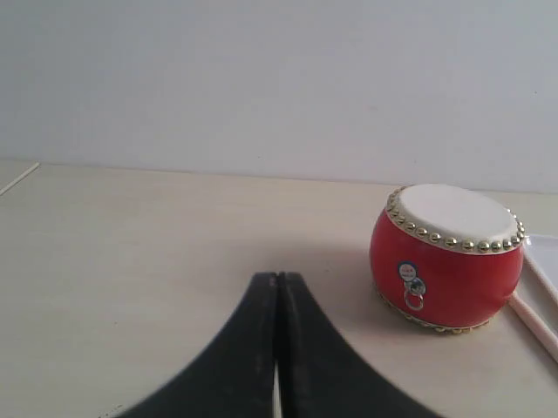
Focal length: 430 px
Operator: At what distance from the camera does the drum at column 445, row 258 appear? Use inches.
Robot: ~14.4 inches
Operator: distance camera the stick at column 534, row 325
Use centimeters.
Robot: ~42.2 centimeters
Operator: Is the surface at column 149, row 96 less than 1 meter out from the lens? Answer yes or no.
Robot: yes
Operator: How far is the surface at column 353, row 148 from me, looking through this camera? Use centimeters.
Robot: ~67.3 centimeters
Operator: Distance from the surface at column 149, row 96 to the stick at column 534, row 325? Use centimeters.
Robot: ~55.7 centimeters
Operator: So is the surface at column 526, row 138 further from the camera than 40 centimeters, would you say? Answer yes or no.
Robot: yes
